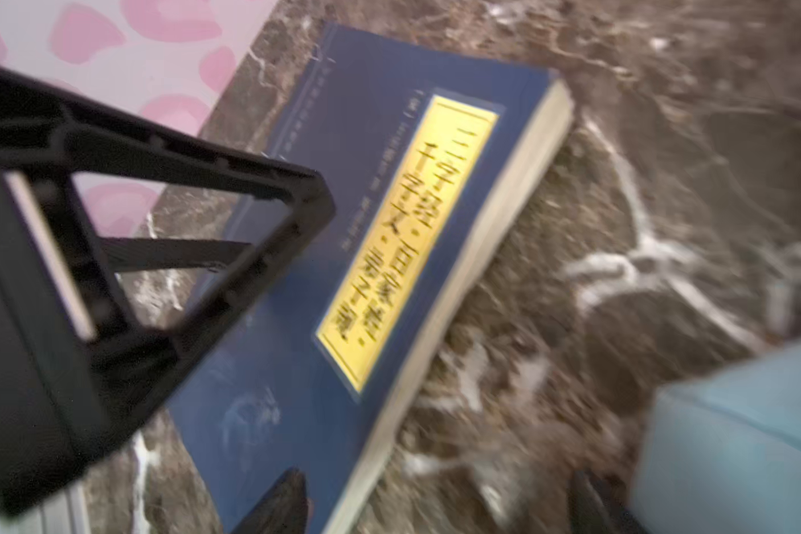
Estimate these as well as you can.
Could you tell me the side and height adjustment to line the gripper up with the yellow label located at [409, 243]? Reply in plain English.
That's 0.3 inches to the left and 1.3 inches up.
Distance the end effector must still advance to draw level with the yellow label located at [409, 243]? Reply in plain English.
Still 1.8 inches.
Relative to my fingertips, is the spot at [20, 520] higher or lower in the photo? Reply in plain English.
In the photo, the spot at [20, 520] appears lower than the fingertips.
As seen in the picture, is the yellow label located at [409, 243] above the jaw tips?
Yes.
